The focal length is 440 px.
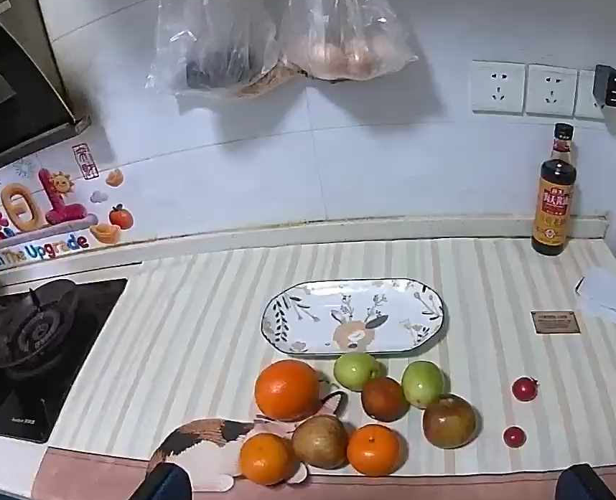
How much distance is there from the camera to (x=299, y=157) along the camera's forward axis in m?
0.80

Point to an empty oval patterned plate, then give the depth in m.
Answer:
[353, 315], 0.694 m

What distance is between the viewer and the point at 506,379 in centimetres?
54.8

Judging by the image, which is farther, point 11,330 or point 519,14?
point 11,330

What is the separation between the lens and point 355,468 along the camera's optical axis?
473 millimetres

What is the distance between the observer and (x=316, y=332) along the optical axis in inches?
26.86

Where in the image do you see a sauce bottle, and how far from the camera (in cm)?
(555,197), 67.4 cm

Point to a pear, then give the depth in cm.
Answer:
(320, 440), 47.5 cm

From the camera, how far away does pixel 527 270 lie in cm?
72.2

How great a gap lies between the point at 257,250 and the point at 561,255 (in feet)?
1.96

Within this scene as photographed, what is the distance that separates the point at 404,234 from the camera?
2.768 ft

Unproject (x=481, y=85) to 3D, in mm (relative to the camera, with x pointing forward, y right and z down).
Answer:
(653, 267, -280)

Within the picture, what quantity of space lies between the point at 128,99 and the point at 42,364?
52.5 cm

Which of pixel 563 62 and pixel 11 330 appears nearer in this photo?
pixel 563 62

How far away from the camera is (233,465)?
52.4 centimetres

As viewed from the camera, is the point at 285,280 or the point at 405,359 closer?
the point at 405,359

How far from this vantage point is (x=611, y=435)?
437 mm

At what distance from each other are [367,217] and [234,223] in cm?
26.8

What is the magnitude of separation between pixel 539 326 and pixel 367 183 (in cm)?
39.3

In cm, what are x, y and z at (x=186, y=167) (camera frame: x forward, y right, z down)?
(83.4, -23.6, -16.5)

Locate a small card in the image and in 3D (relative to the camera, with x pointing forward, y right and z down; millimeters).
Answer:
[555,322], at (613, 386, 102)
